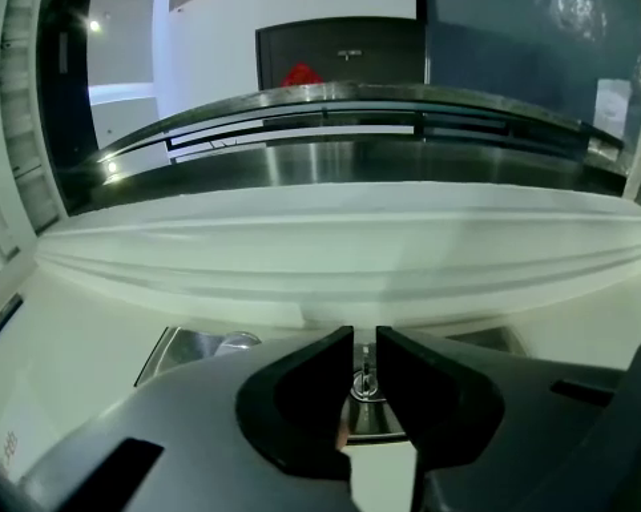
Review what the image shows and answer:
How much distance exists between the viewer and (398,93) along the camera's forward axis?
0.305 meters

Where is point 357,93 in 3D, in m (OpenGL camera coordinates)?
(0.060, 0.323, -0.319)

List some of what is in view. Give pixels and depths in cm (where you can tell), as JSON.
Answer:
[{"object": "small metal key", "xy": [363, 383]}, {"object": "plate", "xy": [194, 351], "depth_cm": 16.2}]

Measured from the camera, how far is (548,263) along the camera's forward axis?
11.4 cm

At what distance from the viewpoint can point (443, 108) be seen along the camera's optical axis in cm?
31.0

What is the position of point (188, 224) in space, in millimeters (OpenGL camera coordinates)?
(-175, 37, -249)

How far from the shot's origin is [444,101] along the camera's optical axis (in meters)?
0.294

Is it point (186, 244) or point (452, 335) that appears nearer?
point (452, 335)

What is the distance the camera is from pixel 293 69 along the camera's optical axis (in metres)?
2.186

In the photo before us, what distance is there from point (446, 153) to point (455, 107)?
0.412 feet

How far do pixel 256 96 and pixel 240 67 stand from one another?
3283mm

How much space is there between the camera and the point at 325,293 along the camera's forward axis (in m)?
0.166

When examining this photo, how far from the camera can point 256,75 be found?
2.289m

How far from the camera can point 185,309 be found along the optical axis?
19.8 cm

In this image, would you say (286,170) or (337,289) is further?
(286,170)

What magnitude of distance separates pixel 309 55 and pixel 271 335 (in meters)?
3.381

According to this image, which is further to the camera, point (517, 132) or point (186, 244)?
point (517, 132)

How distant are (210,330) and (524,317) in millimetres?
281
